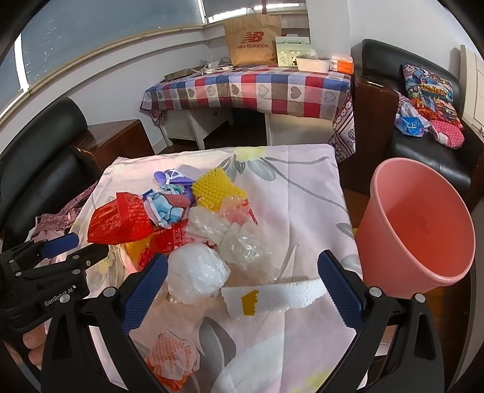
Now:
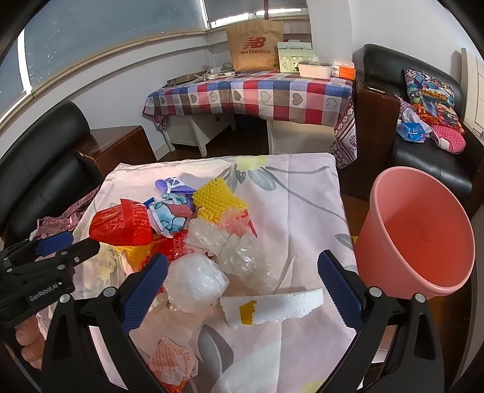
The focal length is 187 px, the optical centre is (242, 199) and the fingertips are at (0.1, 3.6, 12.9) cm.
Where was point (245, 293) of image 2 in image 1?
[247, 283]
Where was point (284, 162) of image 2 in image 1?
[283, 153]
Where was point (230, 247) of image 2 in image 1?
[231, 235]
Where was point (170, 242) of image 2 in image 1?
[169, 233]
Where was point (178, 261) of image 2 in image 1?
[178, 251]
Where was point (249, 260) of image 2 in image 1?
[250, 248]
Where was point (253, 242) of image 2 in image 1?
[254, 231]
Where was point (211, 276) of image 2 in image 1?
[212, 265]
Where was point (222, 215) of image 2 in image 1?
[222, 204]
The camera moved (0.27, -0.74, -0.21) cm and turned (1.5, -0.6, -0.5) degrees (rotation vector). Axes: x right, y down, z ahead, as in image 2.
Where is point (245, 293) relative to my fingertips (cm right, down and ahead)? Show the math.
Match in image 1: (247, 283)
Lens distortion: small
Without the rotation = (247, 283) rotated by (-1.5, 0.6, 0.5) degrees = (248, 289)
Shift in y = 289 − 293 = -4 px, too small to triangulate
Estimated depth ≈ 17.0 cm
Right of the camera ≈ 0.3 cm
Down from the camera ≈ 9.5 cm
From the fingertips = (right, down, depth) − fingertips = (0.3, 9.5, 17.0) − (0.1, 3.6, 12.9) = (0.2, 5.9, 4.1) cm
Between the fingers? no
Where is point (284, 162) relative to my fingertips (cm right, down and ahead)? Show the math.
Match in image 1: (283, 153)
Lens distortion: small
Without the rotation = (283, 153) rotated by (-1.5, 0.6, 0.5) degrees = (285, 158)
Shift in y = 158 − 162 = -4 px, too small to triangulate
Estimated depth ≈ 30.8 cm
Right of the camera ≈ 7.1 cm
Down from the camera ≈ -6.3 cm
From the fingertips = (right, down, depth) − fingertips = (7.1, -6.3, 30.8) − (0.1, 3.6, 12.9) = (7.0, -9.9, 17.9) cm
Between the fingers? no
